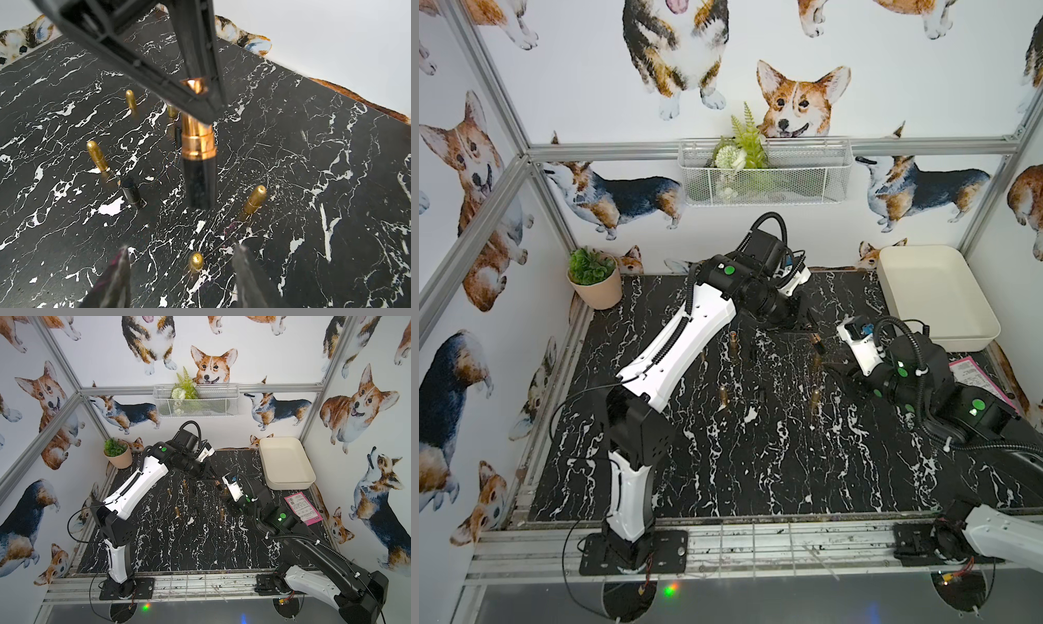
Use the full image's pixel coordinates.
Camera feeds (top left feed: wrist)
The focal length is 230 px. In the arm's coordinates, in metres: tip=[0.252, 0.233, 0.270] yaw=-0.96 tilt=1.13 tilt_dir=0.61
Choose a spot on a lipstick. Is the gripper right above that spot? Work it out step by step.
Lipstick: pixel (198, 166)
Spot straight below the gripper: (186, 300)
Gap right in the image ≈ 0.006 m
Gap up in the image ≈ 0.040 m
Image right, in the arm's axes = (cos(yaw), sin(yaw)) = (cos(-0.96), sin(-0.96)) = (0.574, -0.819)
Image up, in the arm's axes = (-sin(yaw), cos(yaw)) = (0.819, 0.574)
Move = gap right * image right + gap up * image up = 0.006 * (0.574, -0.819) + 0.040 * (0.819, 0.574) = (0.036, 0.018) m
Goal = tip + move = (0.252, 0.233) + (0.036, 0.018) = (0.288, 0.251) m
Distance to move = sqrt(0.036^2 + 0.018^2) = 0.040 m
Lined up (within 0.02 m)? 0.040 >= 0.02, so no
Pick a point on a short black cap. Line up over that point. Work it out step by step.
Short black cap: pixel (131, 193)
Spot straight below the gripper: (186, 300)
Gap right in the image ≈ -0.076 m
Gap up in the image ≈ 0.111 m
Image right, in the arm's axes = (cos(yaw), sin(yaw)) = (cos(-0.96), sin(-0.96)) = (0.574, -0.819)
Image up, in the arm's axes = (-sin(yaw), cos(yaw)) = (0.819, 0.574)
Move = gap right * image right + gap up * image up = -0.076 * (0.574, -0.819) + 0.111 * (0.819, 0.574) = (0.047, 0.126) m
Goal = tip + move = (0.252, 0.233) + (0.047, 0.126) = (0.299, 0.359) m
Distance to move = sqrt(0.047^2 + 0.126^2) = 0.134 m
Already lined up (within 0.02 m)? 0.134 >= 0.02, so no
